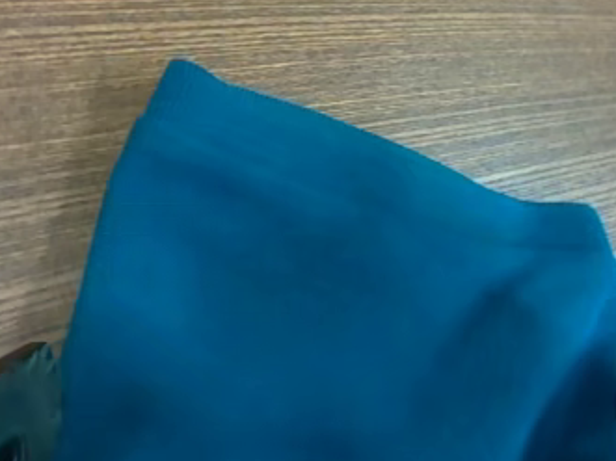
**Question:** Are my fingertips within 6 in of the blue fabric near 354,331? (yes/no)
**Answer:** Yes

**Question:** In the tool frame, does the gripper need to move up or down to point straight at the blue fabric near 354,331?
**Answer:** Down

